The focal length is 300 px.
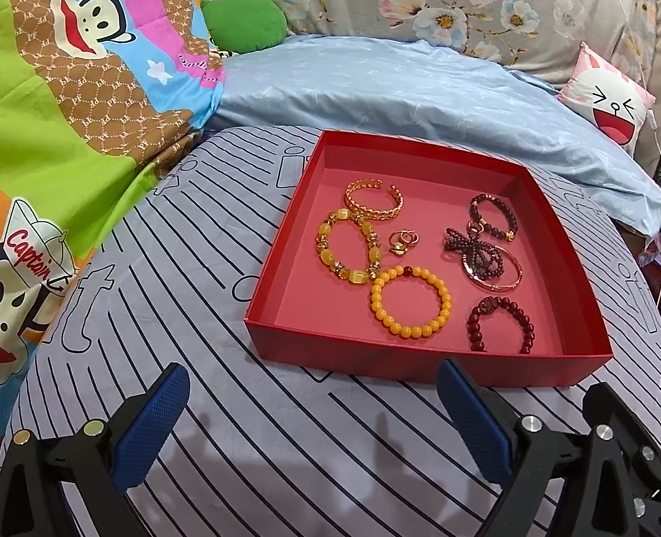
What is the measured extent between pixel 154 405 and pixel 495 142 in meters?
0.58

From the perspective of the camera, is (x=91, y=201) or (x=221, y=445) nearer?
(x=221, y=445)

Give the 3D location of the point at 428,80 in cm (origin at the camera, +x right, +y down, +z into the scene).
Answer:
(23.5, -43.7, 58.2)

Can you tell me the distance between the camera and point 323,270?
237 millimetres

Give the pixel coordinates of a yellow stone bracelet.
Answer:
(349, 249)

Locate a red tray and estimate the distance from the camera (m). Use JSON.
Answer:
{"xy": [413, 362], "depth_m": 0.156}

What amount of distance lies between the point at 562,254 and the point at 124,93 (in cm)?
59.2

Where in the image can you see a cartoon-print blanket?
[15,151]

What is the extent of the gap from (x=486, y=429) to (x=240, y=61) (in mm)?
946

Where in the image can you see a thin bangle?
(497,287)

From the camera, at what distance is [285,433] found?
6.21 inches

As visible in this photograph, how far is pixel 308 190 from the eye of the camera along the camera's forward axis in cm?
26.4

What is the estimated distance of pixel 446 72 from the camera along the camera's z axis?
27.00 inches

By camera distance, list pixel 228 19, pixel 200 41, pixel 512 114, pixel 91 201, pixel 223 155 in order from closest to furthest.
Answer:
1. pixel 91 201
2. pixel 223 155
3. pixel 512 114
4. pixel 200 41
5. pixel 228 19

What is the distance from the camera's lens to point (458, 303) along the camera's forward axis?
0.22 m

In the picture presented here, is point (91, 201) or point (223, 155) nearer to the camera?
point (91, 201)

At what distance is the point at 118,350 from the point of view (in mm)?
182

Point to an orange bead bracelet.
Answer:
(410, 308)

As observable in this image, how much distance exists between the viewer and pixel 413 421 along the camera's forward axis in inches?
6.44

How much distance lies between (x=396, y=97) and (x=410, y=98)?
0.03 meters

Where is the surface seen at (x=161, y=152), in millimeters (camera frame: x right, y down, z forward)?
(-246, -173, 374)

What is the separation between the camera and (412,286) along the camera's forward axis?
8.95 inches

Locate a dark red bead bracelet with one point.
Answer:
(501, 324)
